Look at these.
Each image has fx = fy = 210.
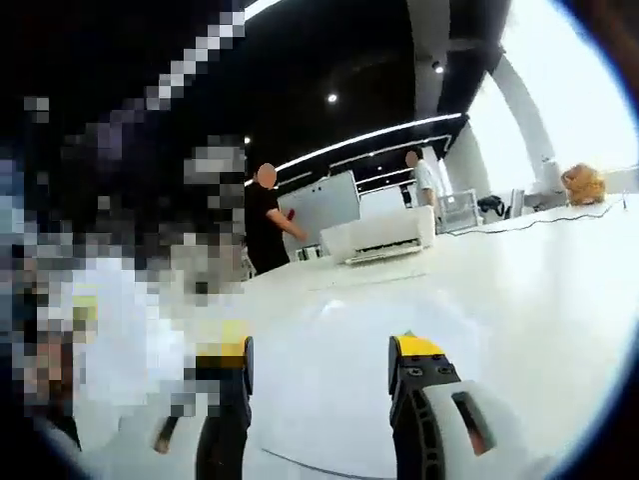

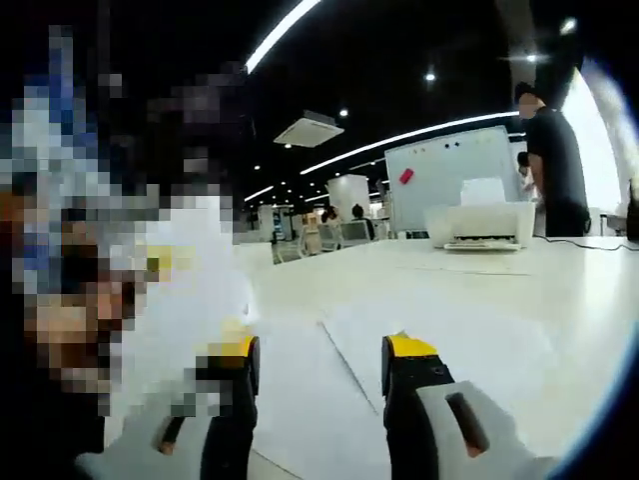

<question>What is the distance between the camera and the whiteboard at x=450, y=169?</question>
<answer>1009 mm</answer>
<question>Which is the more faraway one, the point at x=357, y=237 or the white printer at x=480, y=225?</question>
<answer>the point at x=357, y=237</answer>
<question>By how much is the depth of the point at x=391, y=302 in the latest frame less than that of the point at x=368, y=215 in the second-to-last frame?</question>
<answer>704 mm</answer>
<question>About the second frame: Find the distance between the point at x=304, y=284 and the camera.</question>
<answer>454 mm</answer>
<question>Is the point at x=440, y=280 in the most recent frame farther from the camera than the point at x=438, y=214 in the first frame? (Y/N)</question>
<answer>N</answer>
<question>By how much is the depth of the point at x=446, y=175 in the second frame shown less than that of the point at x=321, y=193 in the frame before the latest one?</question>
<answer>338 mm</answer>
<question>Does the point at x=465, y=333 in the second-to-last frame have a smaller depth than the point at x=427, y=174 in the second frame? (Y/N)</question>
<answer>Y</answer>
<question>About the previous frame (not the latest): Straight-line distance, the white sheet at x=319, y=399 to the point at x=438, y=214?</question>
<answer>2477 mm</answer>
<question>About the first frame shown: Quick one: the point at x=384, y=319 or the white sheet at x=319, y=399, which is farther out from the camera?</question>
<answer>the point at x=384, y=319</answer>
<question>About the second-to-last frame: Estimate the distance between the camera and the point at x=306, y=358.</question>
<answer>214 mm</answer>
